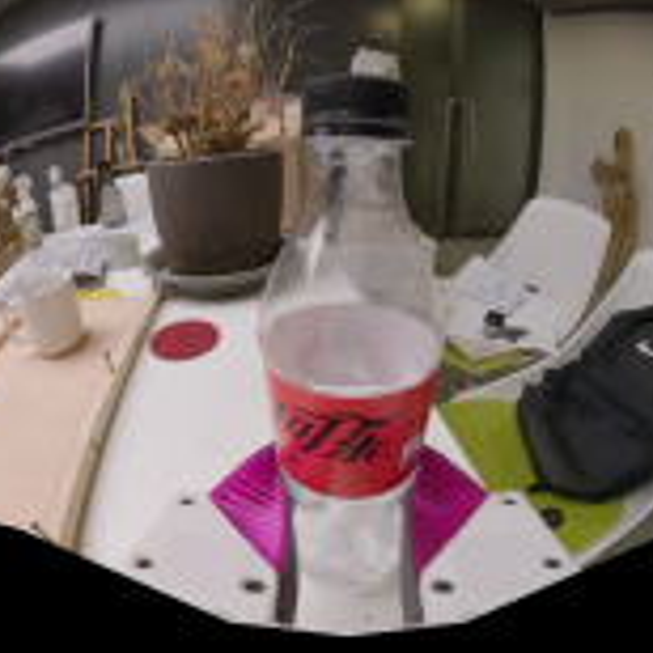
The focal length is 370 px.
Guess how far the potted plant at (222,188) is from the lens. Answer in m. 0.467 m
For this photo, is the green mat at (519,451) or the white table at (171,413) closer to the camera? The white table
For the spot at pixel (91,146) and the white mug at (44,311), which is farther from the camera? The spot at pixel (91,146)
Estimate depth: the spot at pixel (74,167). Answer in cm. 203.0 cm
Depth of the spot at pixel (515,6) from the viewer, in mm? 2194 mm
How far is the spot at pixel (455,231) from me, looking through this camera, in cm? 331.3 cm
